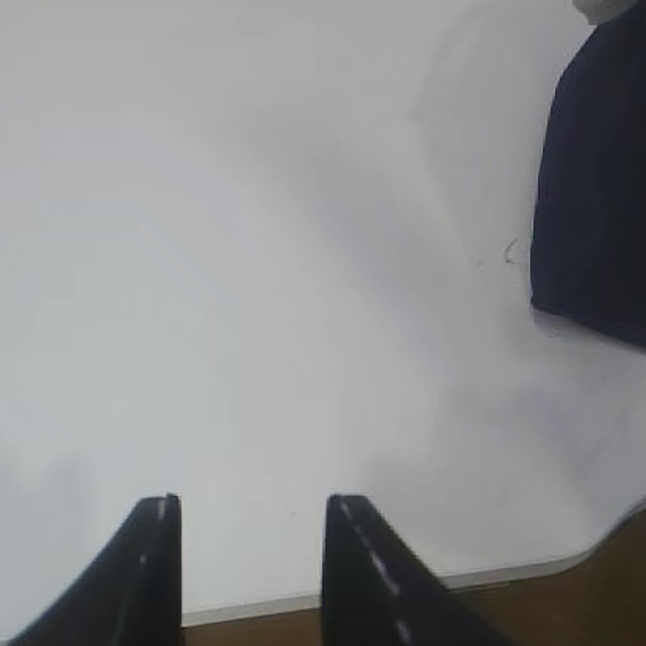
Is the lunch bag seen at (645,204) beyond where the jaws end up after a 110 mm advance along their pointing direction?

yes

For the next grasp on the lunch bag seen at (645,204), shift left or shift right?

right

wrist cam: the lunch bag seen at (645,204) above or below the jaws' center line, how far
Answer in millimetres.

9 up

